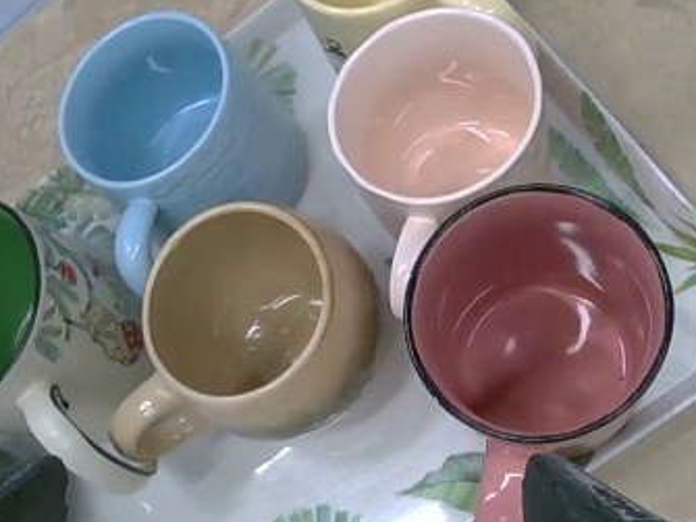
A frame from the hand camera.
Given the point at <40, 75> and the point at <543, 163>, the farther one from the lens is the point at <40, 75>.
The z-distance from the camera to the point at <424, 475> is 37.5 centimeters.
From the lens, the point at <514, 190> is about 27.7 centimeters away.
